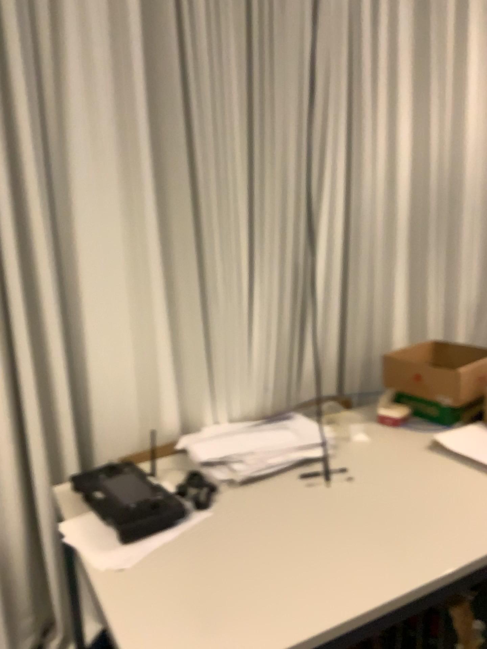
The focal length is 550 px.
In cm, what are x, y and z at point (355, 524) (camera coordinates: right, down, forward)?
(25, 47, 126)

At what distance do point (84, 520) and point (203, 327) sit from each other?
75 centimetres

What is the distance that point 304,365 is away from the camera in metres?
2.10

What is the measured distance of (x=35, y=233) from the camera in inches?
58.6

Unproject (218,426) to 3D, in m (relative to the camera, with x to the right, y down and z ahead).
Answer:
(-0.09, 0.35, 1.85)

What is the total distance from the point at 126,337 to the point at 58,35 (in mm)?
878

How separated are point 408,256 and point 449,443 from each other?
90 cm

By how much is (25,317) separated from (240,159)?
32.6 inches

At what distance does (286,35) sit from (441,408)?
1303 millimetres

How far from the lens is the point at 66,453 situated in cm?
173

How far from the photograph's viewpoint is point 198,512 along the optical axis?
4.34 feet

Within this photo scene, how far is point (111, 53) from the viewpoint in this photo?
158 cm

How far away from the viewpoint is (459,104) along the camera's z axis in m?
2.24

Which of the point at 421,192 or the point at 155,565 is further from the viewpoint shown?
the point at 421,192

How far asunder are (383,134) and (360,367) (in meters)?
0.92

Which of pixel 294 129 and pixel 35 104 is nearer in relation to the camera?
pixel 35 104

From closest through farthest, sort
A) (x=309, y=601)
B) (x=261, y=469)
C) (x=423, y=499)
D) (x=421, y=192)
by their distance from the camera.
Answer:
(x=309, y=601), (x=423, y=499), (x=261, y=469), (x=421, y=192)

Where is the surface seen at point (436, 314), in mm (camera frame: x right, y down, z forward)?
(840, -36, 2404)

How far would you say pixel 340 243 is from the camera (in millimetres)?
2061

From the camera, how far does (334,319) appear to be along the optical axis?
2.12 metres

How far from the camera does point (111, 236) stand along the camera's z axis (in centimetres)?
167

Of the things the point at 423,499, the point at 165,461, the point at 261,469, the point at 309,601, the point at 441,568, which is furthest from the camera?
the point at 165,461

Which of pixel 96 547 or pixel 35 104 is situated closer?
pixel 96 547
